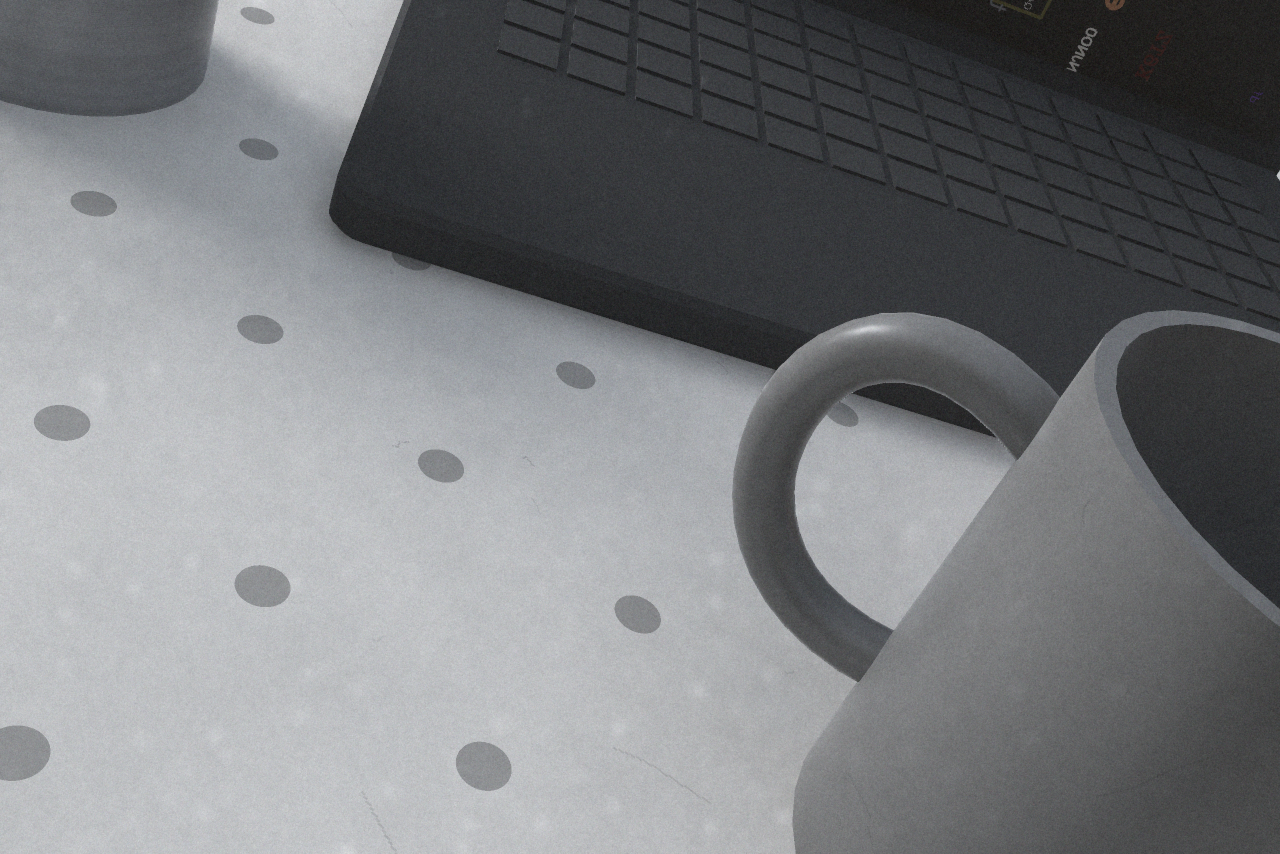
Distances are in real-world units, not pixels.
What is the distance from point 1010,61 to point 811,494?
0.866 feet

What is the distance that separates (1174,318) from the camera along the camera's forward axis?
18.7cm

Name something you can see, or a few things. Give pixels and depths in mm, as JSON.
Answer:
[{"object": "laptop", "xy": [835, 165], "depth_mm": 371}]

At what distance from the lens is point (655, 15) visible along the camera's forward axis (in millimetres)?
404

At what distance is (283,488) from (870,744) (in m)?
0.105

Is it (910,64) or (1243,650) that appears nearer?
(1243,650)

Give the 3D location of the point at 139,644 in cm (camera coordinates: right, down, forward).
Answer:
(-7.2, 3.1, 19.6)

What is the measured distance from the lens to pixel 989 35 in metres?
0.474

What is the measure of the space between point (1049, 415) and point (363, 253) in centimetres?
15.8

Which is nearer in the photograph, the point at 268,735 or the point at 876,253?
the point at 268,735

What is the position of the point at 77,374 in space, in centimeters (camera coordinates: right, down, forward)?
(-9.6, -0.9, 23.1)

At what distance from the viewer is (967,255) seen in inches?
14.17

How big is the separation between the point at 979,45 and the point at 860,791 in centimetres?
34.8

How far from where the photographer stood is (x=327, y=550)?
0.222m

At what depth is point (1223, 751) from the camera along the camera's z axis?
148 millimetres

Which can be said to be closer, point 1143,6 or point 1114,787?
point 1114,787

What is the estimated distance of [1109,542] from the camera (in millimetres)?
155

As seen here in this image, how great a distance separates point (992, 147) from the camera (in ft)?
1.381
